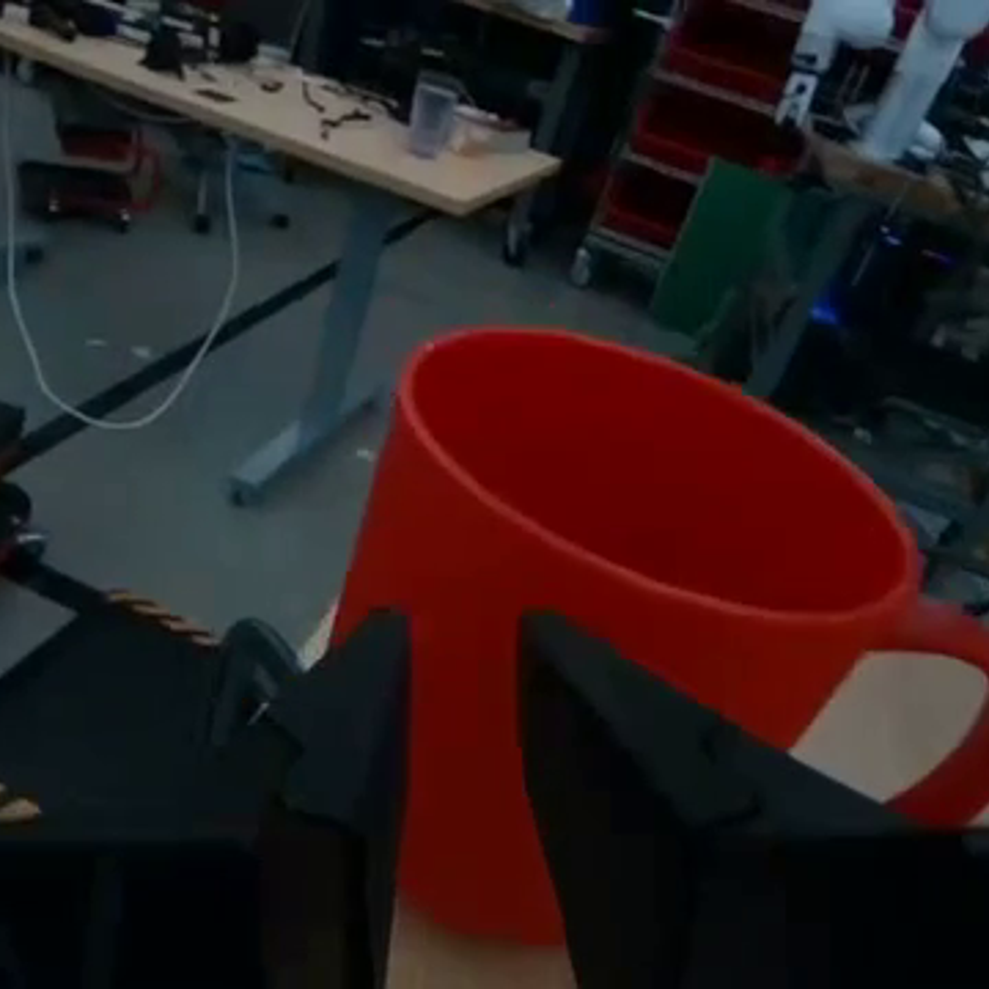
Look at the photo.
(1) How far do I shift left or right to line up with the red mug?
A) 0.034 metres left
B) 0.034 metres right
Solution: B)
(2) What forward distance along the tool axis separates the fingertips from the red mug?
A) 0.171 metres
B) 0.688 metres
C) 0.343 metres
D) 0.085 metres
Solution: D)
